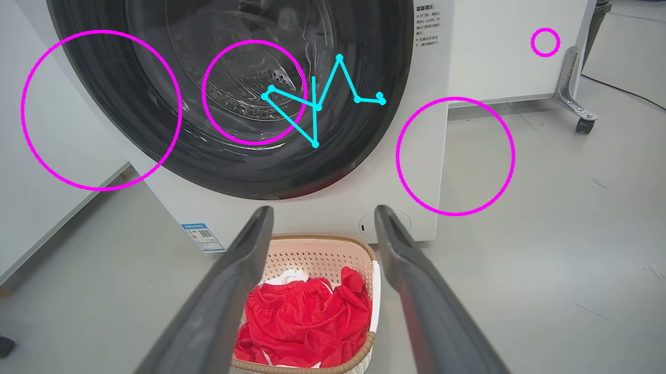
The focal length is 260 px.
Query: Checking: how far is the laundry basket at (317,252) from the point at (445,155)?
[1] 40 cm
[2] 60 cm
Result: [2]
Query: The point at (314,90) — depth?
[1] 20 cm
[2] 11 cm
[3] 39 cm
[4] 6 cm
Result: [3]
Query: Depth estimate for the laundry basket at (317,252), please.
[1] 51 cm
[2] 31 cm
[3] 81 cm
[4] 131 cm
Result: [1]
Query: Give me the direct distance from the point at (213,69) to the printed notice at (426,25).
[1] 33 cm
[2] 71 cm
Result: [1]
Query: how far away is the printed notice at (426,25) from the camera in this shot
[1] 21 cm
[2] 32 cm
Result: [2]
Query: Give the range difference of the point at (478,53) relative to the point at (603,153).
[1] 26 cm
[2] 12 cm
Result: [2]
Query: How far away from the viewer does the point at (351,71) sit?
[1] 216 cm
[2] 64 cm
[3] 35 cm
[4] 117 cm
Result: [3]
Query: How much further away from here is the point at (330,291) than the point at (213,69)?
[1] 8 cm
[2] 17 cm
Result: [1]
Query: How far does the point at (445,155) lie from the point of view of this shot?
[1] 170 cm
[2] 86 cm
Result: [2]
